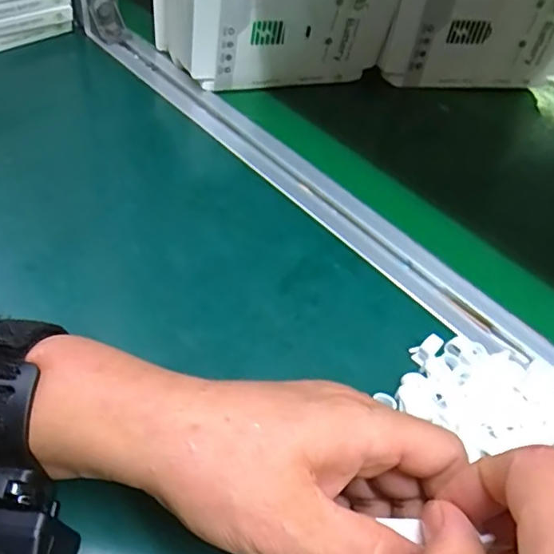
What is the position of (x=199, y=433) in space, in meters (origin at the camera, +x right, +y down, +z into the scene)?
(-0.026, 0.052, 0.176)

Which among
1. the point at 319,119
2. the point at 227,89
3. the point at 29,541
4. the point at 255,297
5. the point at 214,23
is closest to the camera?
the point at 29,541

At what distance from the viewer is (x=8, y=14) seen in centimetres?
47.5

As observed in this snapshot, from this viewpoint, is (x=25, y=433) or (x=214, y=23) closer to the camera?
(x=25, y=433)

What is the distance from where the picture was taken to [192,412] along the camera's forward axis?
0.18 m

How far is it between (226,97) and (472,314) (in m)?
0.28

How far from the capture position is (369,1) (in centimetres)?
46.5

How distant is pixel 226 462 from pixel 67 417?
0.06m

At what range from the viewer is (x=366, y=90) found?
0.53m

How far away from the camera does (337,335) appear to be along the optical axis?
0.32 metres

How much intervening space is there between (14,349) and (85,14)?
0.44 m

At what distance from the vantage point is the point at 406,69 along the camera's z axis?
1.708ft

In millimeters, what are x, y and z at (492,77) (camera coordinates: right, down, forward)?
(198, -184, 537)

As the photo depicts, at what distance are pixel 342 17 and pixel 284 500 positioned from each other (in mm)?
417

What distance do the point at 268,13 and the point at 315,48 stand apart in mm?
60

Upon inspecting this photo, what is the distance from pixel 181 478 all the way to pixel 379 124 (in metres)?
0.46

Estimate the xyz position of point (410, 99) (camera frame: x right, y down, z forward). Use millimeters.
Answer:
(126, -168, 542)

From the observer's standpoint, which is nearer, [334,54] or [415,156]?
[334,54]

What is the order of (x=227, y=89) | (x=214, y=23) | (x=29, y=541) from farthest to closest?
(x=227, y=89) > (x=214, y=23) > (x=29, y=541)

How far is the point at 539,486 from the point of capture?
15.7cm

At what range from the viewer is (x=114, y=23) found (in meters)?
0.53

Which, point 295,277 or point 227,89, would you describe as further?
point 227,89

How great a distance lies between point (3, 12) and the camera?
0.47 m
